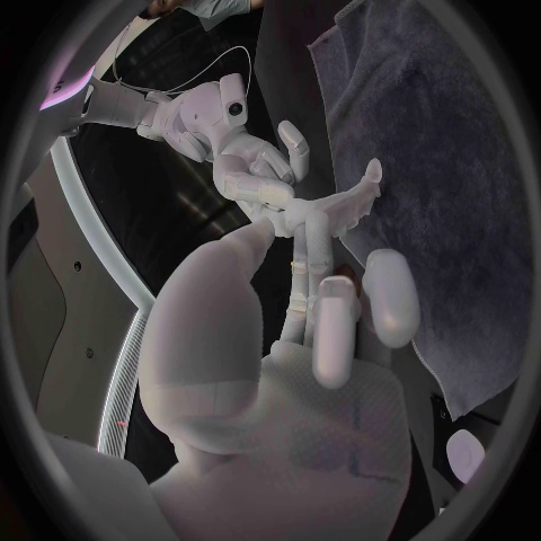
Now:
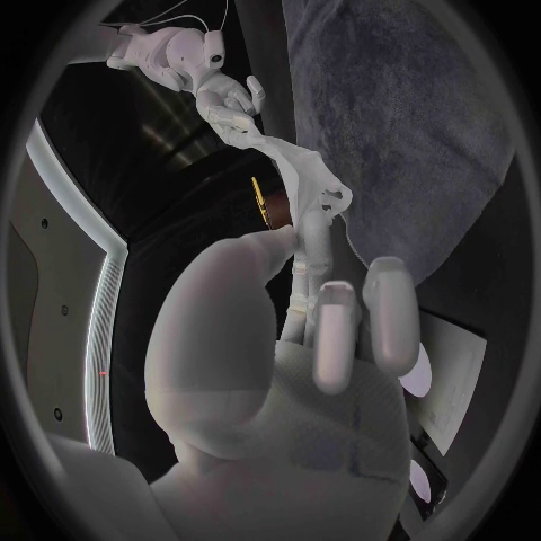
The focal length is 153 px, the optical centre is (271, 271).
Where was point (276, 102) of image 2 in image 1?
[313, 176]
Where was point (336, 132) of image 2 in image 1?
[401, 226]
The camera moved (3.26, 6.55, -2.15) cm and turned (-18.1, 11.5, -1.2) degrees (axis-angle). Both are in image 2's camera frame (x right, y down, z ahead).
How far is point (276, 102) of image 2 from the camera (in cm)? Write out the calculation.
Match in image 1: (313, 176)
Lens distortion: too large to triangulate
Depth by eye ≈ 30.2 cm
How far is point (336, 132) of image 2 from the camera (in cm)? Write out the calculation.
Match in image 1: (401, 226)
Lens distortion: too large to triangulate
Depth by eye ≈ 15.7 cm
